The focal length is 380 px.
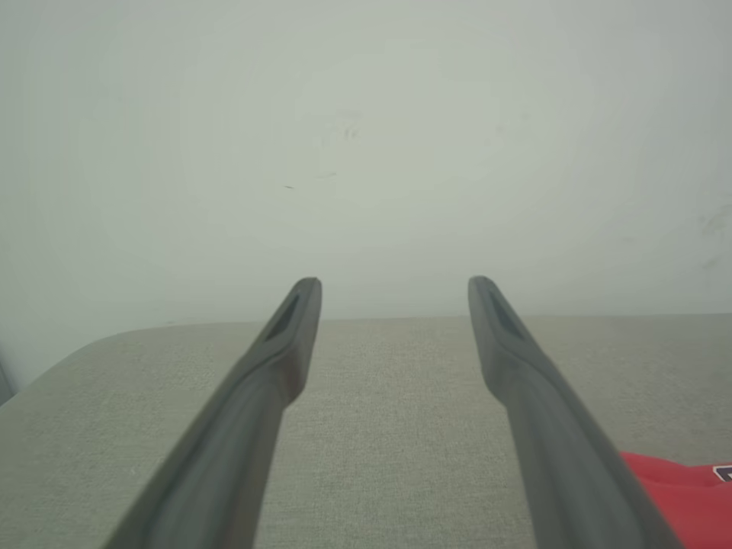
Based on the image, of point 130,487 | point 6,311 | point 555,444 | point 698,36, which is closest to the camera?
point 555,444

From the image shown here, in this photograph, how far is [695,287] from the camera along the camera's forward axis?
2.365 feet

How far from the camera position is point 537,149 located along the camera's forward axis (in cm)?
62.6

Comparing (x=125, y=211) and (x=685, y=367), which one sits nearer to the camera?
(x=685, y=367)

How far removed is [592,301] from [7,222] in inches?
43.97

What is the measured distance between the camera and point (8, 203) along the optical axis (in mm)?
686

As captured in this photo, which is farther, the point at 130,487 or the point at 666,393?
the point at 666,393

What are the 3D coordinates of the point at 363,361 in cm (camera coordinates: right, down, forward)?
(-0.2, 9.8, 42.6)

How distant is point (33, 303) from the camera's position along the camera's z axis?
762 millimetres

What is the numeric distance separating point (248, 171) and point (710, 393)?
2.297 feet

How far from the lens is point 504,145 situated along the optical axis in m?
0.625

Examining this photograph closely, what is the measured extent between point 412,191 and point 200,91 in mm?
378

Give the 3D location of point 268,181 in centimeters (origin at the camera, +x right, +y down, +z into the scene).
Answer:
(-16.7, -16.2, 65.9)

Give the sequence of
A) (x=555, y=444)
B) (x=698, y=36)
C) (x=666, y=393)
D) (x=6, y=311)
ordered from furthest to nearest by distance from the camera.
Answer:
(x=6, y=311)
(x=698, y=36)
(x=666, y=393)
(x=555, y=444)

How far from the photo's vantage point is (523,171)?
0.641 metres

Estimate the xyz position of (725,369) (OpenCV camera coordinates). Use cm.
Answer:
(40.8, 11.0, 37.4)

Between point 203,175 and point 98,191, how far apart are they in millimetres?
184

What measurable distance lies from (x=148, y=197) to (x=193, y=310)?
0.223 meters

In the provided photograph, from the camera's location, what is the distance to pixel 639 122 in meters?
0.603

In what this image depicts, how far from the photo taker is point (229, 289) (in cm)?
73.7

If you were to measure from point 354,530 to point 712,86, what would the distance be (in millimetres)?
872

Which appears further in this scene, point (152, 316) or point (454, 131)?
point (152, 316)

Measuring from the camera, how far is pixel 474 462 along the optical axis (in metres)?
0.289
